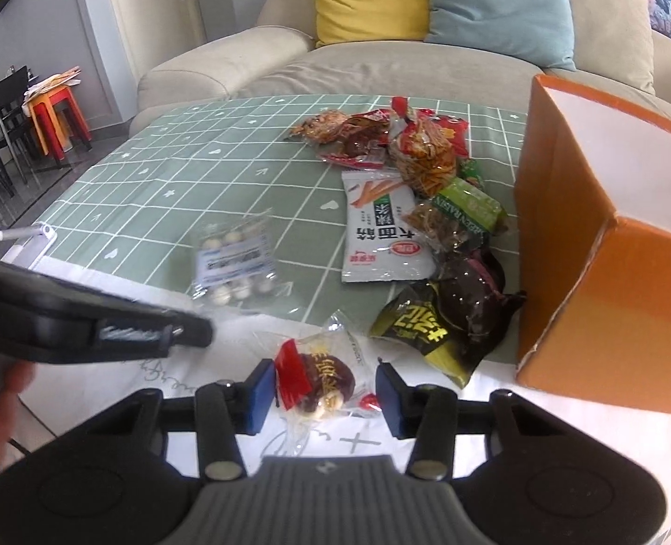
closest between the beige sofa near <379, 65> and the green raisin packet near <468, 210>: green raisin packet
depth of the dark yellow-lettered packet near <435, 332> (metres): 0.163
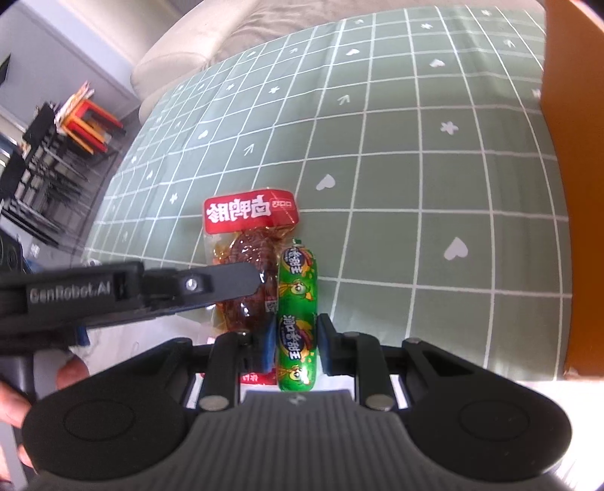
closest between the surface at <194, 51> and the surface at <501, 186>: surface at <501, 186>
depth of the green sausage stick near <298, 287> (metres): 0.134
